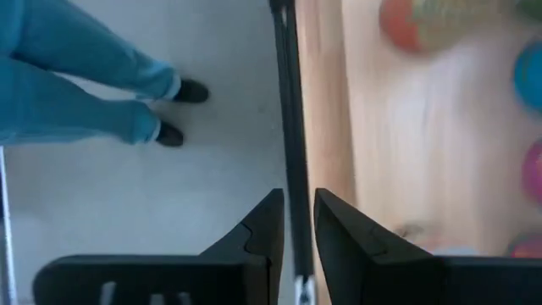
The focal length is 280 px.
Input: What's the depth to pixel 384,59 (centimeters)? No need to be exact. Spell it out.
Output: Twenty-one centimetres.
Input: Camera distance of pixel 497,229 (centimeters)? No need to be exact. Spell it out.
Output: Twenty centimetres.
Input: Which is farther out, pixel 466,186 or pixel 164,103?
Output: Pixel 164,103.
Input: What distance separates pixel 318,21 from the camera (centimeters)? No need to be exact. Spell it out.
Output: Twenty-six centimetres.
Input: Along the viewing direction, how far away is pixel 12,160 (centimeters)? No need to be exact. Spell it out.
Output: One hundred thirty-two centimetres.
Input: Does the gap between the lens and pixel 349,168 exceed 60 centimetres? Answer yes or no.
Output: No.
Input: Could you tell me how far apart pixel 384,59 and pixel 318,21 really are (centimeters)? No need to be exact. Spell it out.
Output: Nine centimetres.
